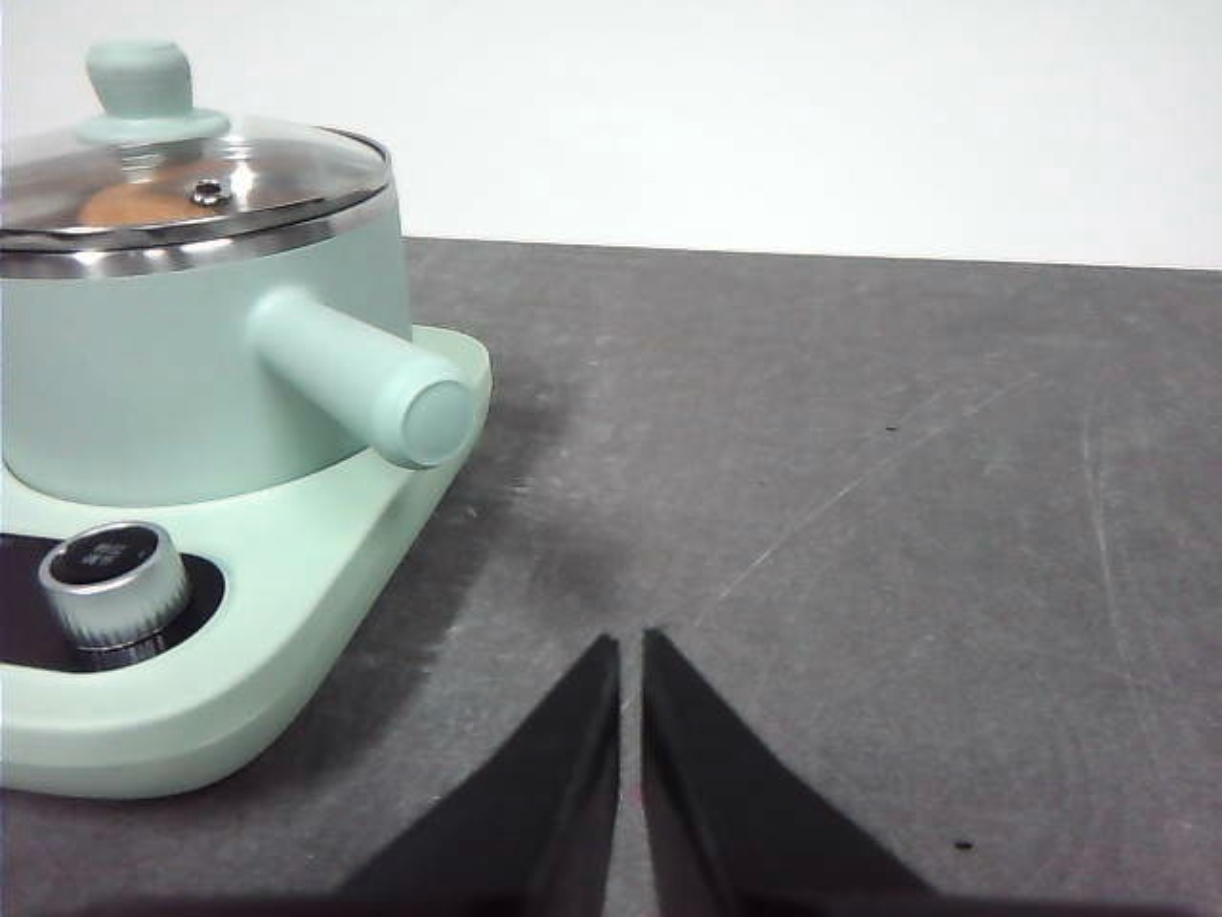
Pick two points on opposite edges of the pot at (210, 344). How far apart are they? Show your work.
True size ≈ 13.3 cm
Opposite edges: (231, 117), (242, 492)
Size in pixels = √((242 − 231)² + (492 − 117)²) = 375 px
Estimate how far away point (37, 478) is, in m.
0.294
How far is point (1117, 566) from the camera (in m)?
0.350
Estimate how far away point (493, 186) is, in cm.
72.0
